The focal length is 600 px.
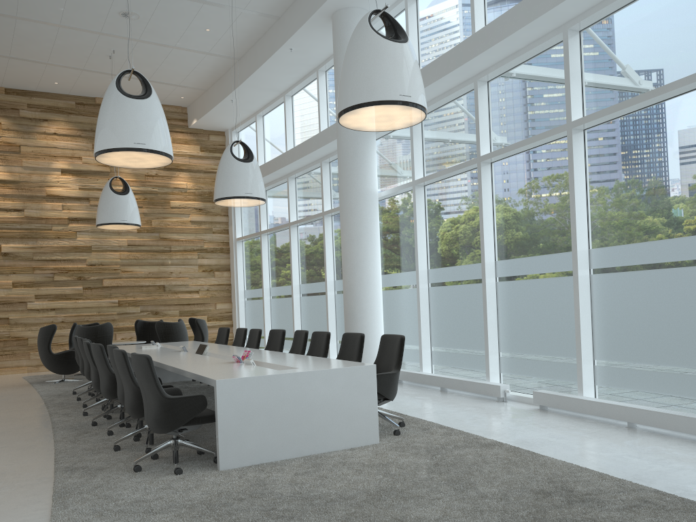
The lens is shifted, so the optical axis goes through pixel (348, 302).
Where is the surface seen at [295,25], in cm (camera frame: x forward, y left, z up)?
(1068, 93, 491)

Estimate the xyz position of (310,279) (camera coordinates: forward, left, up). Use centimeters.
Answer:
(1319, 83, 50)

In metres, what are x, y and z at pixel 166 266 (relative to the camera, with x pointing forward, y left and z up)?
(15.67, 4.73, 0.95)

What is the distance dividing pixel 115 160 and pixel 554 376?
227 inches

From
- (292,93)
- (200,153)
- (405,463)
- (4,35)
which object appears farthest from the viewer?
(200,153)

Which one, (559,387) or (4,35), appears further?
(4,35)

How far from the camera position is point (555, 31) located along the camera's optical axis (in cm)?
676

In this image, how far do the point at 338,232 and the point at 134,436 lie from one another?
6.88 meters

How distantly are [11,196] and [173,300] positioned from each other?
14.5 ft

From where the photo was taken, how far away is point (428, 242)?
31.0ft

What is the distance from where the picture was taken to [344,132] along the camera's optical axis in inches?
390

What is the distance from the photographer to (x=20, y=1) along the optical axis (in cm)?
1030

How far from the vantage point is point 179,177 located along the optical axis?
52.0 ft

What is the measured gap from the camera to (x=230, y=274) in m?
16.4

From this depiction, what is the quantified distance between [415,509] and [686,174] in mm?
4093

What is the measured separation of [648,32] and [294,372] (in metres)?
4.74

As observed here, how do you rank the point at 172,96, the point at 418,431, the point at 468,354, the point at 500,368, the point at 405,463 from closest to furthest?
the point at 405,463, the point at 418,431, the point at 500,368, the point at 468,354, the point at 172,96

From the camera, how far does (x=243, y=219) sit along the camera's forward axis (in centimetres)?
1616

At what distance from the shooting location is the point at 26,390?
10784 millimetres

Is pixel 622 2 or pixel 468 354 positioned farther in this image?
pixel 468 354

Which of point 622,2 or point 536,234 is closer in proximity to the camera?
point 622,2

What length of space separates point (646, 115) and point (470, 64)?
8.26 ft

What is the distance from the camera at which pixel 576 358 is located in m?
6.65
